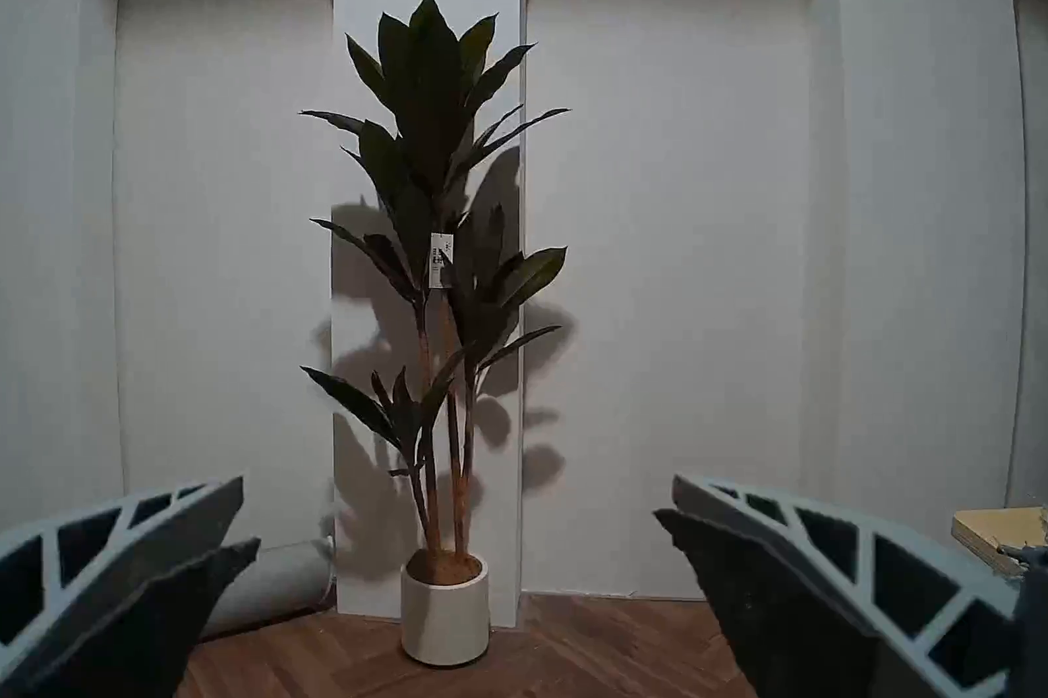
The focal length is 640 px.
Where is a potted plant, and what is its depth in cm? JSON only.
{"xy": [449, 265], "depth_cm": 146.5}
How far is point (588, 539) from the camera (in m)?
1.82
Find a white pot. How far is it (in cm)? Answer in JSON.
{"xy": [443, 618], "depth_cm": 146.9}
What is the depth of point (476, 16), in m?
1.58
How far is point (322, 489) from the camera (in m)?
1.90
